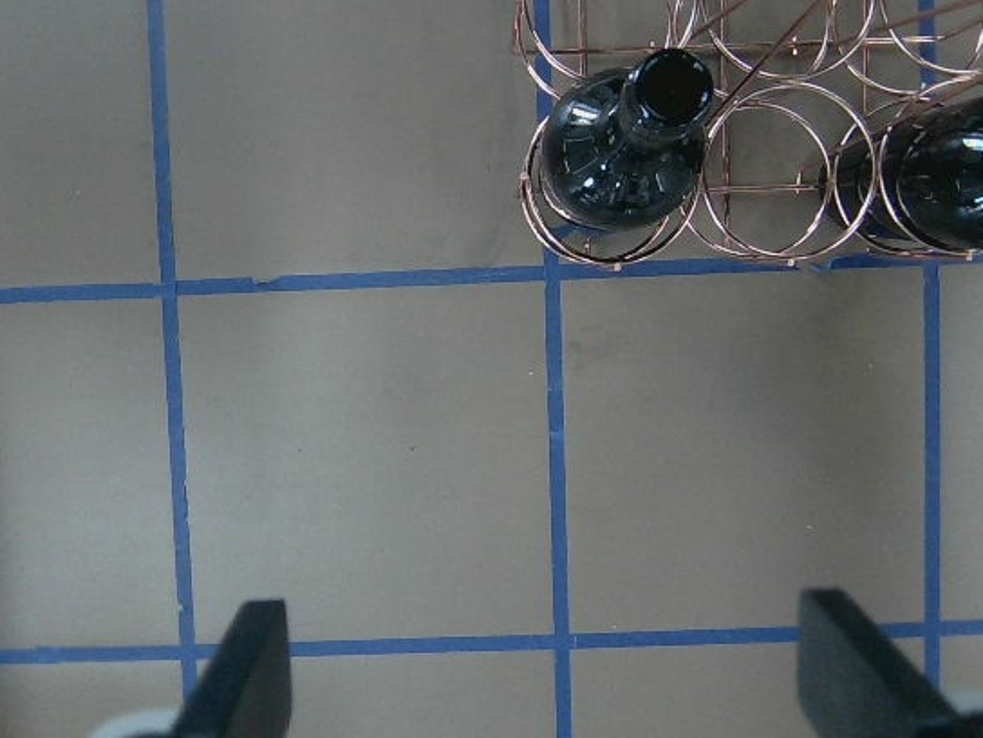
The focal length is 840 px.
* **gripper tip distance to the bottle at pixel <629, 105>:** 0.175 m
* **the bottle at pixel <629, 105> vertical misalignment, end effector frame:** up: 0.113 m
